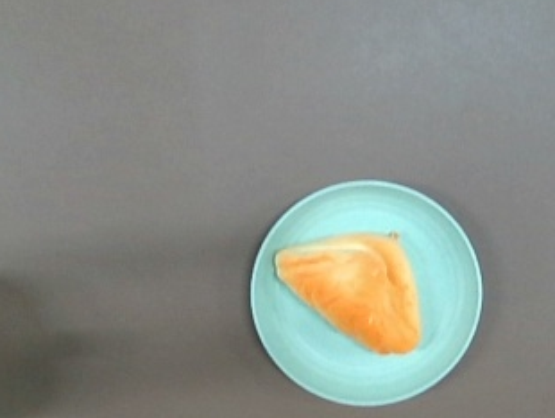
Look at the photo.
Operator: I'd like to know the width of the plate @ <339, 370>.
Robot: 200 mm
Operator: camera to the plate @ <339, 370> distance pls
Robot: 622 mm
